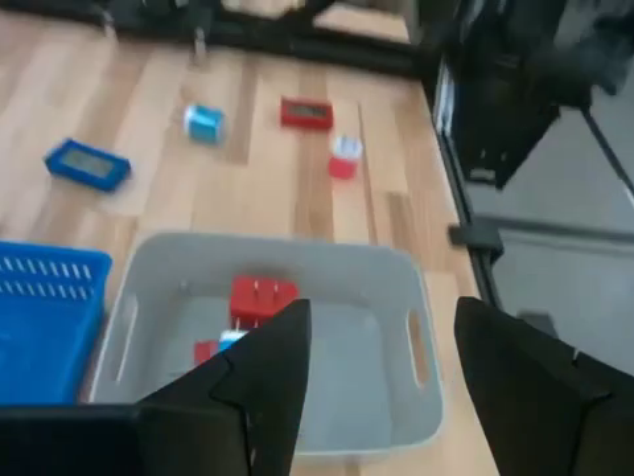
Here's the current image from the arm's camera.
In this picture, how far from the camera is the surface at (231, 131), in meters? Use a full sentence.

Seen from the camera, the surface at (231, 131) lies at a depth of 0.491m.

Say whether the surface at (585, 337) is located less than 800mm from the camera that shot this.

No.

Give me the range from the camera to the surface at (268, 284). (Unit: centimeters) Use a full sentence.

The surface at (268, 284) has a depth from the camera of 30.7cm.

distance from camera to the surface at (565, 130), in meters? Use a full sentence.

The distance between the lens and the surface at (565, 130) is 2.272m.

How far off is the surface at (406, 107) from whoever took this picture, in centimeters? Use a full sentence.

Seen from the camera, the surface at (406, 107) lies at a depth of 57.8cm.

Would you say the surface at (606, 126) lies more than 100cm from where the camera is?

Yes.

